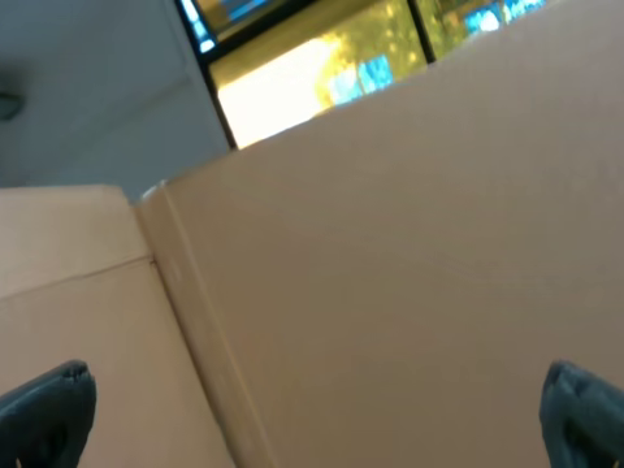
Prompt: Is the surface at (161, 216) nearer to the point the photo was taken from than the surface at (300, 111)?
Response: yes

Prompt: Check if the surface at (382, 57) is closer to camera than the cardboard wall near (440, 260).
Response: no

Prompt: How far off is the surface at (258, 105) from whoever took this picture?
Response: 8.1 ft

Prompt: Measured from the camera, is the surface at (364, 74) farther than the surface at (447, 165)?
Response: yes

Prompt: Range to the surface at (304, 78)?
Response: 7.8 ft

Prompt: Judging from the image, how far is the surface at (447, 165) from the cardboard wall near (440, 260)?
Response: 0.4 ft

